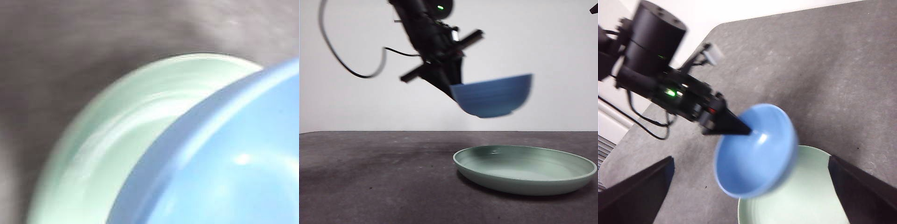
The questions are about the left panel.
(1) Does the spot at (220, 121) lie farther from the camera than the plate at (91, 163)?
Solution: No.
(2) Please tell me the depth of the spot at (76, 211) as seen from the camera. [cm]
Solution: 22.4 cm.
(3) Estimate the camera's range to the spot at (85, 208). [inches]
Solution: 9.0 in.
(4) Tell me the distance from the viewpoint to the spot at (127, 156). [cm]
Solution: 24.2 cm.
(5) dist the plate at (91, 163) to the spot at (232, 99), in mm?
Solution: 140 mm.
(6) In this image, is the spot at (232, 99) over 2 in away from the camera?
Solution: Yes.
